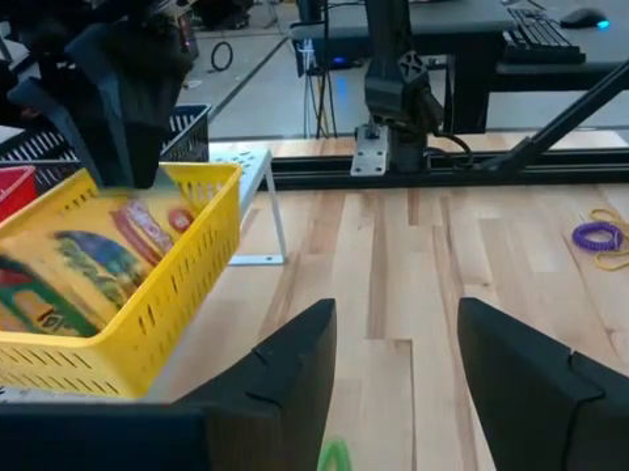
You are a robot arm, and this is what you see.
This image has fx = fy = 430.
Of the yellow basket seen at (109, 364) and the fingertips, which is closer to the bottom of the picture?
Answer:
the yellow basket seen at (109, 364)
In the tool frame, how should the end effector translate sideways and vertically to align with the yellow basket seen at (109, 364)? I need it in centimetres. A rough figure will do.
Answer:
left by 11 centimetres, down by 5 centimetres
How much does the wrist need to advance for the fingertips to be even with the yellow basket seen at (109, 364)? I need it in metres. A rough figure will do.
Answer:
0.05 metres
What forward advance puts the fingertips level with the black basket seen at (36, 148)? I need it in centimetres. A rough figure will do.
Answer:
28 centimetres
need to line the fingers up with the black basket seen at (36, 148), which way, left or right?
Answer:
left
